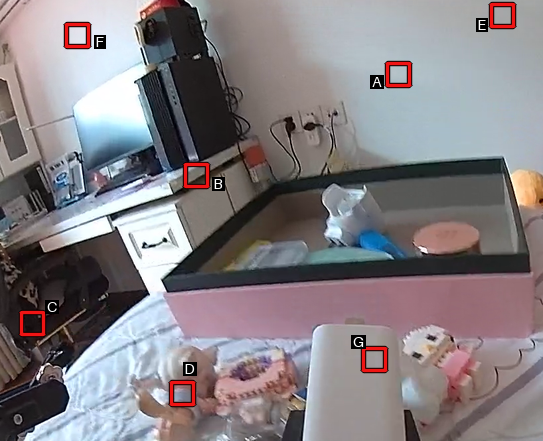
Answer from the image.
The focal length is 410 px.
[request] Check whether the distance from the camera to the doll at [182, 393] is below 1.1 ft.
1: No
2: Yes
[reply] 2
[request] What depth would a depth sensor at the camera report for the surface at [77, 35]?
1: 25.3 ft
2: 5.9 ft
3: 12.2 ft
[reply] 2
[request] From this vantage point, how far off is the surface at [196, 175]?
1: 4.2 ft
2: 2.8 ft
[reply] 1
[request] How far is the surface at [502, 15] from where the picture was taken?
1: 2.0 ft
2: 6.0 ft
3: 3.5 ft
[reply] 3
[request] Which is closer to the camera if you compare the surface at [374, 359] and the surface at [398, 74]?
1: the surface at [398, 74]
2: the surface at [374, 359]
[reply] 2
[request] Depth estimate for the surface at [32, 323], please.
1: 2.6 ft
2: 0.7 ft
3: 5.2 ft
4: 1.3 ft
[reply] 3
